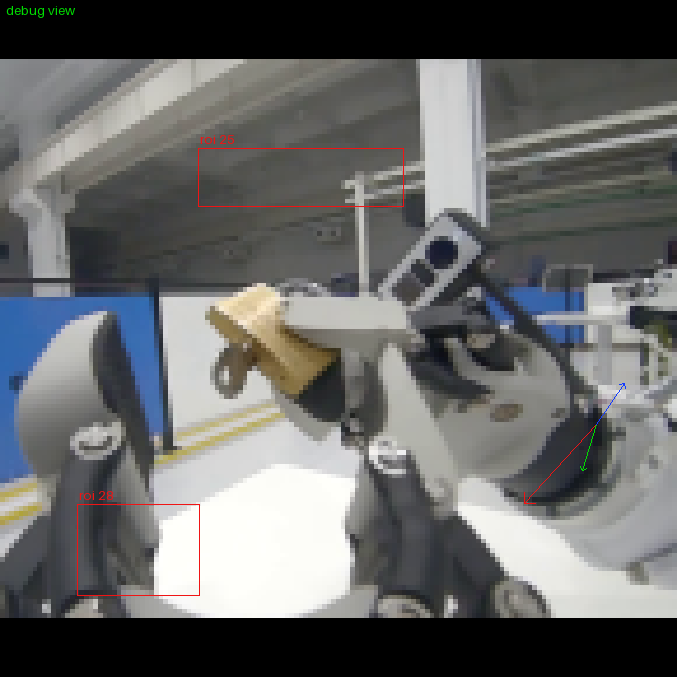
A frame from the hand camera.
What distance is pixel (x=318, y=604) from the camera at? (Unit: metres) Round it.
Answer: 0.41
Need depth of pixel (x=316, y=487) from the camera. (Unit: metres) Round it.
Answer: 0.68
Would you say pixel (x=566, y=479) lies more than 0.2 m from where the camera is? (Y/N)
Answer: Y
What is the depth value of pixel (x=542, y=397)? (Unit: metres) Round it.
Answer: 0.26
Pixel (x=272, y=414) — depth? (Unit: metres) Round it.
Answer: 3.45
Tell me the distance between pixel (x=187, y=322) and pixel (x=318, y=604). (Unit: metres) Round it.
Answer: 2.60
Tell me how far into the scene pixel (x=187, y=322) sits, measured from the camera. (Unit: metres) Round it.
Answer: 2.76
